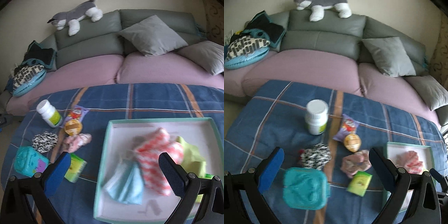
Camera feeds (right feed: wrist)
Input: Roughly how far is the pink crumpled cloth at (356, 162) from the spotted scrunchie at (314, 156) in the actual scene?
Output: around 107 millimetres
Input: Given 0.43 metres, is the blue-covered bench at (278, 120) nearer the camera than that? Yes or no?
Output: yes
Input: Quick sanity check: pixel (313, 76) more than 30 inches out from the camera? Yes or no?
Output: no
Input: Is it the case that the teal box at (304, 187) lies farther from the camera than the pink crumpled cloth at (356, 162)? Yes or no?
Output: no
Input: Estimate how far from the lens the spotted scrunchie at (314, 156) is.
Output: around 213 millimetres
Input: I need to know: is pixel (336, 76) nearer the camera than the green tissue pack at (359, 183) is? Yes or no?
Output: no
